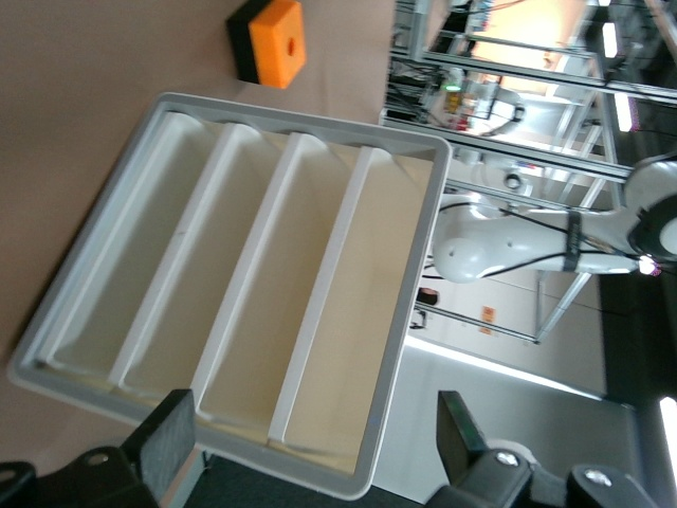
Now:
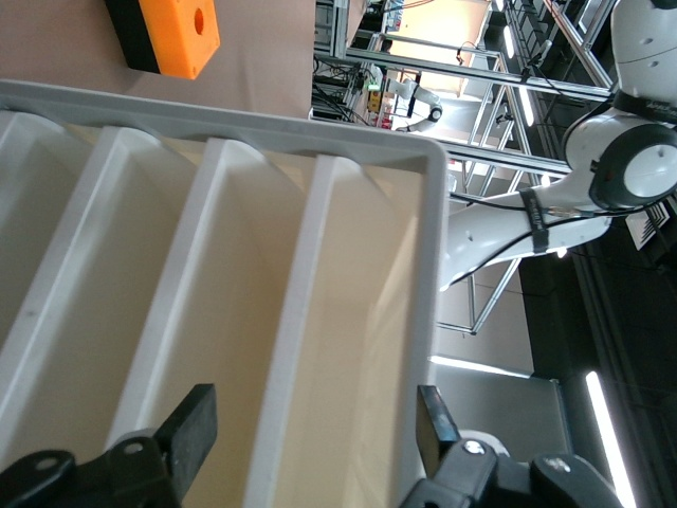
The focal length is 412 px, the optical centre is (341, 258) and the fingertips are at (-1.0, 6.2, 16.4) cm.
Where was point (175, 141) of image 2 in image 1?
[269, 134]
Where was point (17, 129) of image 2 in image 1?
[174, 124]
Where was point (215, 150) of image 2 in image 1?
[294, 141]
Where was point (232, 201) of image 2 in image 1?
[303, 177]
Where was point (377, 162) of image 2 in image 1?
[403, 152]
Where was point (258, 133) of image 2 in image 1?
[324, 130]
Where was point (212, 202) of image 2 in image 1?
[289, 178]
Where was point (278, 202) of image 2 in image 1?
[335, 179]
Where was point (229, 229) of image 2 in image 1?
[299, 194]
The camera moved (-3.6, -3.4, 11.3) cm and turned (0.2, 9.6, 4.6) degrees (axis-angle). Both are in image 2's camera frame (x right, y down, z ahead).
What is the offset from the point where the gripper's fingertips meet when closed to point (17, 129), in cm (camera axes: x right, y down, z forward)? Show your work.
In image 1: (174, 124)
Lens distortion: small
With the camera's turn undone = (174, 124) rotated by (-0.2, -9.6, -4.6) degrees = (76, 131)
Parallax in x = 76 - 17 = 59 px
Pixels from centre = 76 - 341 = -265 px
Depth = (focal length * move right - pixels from centre * move ahead) / parallax = (412 * (-3.6) - (-265) * 11.3) / 59 = (-1483.2 - (-2994.5)) / 59 = 1511.3 / 59 = 25.6 cm
Right of the camera ~ -20.4 cm
Down from the camera ~ -8.1 cm
Offset = (right, down, depth) - fingertips = (-20.4, -8.1, 25.6) - (-1.0, 6.2, 16.4) = (-19.4, -14.3, 9.2) cm
Between the fingers? no
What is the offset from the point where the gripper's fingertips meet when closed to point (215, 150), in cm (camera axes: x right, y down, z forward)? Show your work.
In image 1: (294, 141)
Lens distortion: small
With the camera's turn undone = (294, 141) rotated by (-0.2, -9.6, -4.6) degrees = (212, 145)
Parallax in y = 145 - 150 = -5 px, too small to triangulate
Estimated depth ~ 24.1 cm
Right of the camera ~ -7.5 cm
Down from the camera ~ -6.4 cm
Offset = (right, down, depth) - fingertips = (-7.5, -6.4, 24.1) - (-1.0, 6.2, 16.4) = (-6.5, -12.6, 7.7) cm
Between the fingers? no
